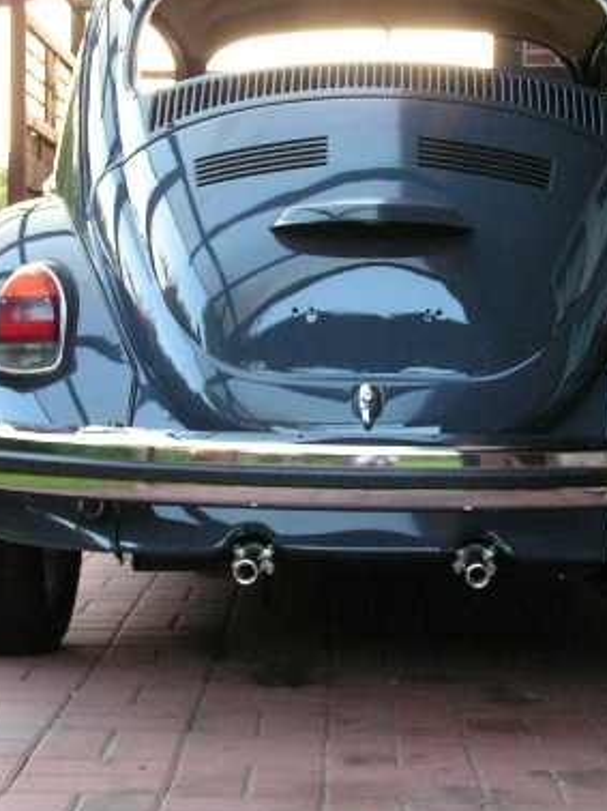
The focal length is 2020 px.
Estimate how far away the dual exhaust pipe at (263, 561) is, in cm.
307.0
